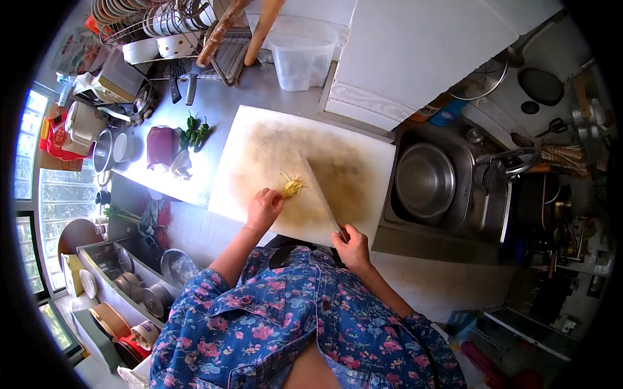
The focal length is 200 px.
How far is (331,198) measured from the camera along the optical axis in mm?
537

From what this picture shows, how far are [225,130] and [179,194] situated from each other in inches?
10.06

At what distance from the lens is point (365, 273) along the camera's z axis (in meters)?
0.380

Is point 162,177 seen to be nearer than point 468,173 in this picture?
Yes

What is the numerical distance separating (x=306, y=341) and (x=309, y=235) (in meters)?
0.386

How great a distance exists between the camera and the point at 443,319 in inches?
52.40

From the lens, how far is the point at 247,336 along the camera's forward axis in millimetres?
169

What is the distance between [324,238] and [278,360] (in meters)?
0.418

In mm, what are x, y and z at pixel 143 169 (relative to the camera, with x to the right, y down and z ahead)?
(-663, -71, 531)

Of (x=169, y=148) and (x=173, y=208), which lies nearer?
(x=169, y=148)

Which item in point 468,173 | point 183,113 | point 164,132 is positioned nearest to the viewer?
point 164,132

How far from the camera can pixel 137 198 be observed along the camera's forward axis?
1100 millimetres

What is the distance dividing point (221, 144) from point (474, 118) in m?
0.949

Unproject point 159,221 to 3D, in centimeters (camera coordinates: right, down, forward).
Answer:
(-128.4, 26.6, 120.3)

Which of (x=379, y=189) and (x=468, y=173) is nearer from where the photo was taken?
(x=379, y=189)

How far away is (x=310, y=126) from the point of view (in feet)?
1.848

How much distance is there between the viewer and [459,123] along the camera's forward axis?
61.3cm

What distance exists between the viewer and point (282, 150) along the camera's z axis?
0.554 metres

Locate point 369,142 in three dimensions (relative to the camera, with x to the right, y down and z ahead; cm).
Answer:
(14.8, -13.7, 57.1)

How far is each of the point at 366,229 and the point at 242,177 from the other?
384 mm

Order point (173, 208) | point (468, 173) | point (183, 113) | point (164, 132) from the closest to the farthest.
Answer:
point (164, 132), point (183, 113), point (468, 173), point (173, 208)

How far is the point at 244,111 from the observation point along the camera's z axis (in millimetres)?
541

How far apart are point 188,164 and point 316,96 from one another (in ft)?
1.558
